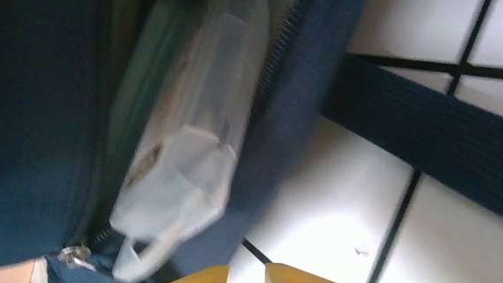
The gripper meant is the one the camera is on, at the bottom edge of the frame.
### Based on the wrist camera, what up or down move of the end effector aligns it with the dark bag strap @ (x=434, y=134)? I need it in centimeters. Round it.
3 cm up

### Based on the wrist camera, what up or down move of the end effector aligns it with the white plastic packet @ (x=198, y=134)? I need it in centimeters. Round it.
3 cm up

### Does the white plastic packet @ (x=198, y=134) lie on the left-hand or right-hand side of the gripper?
left

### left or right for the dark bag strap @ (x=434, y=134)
right

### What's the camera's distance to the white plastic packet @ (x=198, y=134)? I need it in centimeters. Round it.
roughly 10 cm

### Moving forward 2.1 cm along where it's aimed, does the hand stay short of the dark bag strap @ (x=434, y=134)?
yes

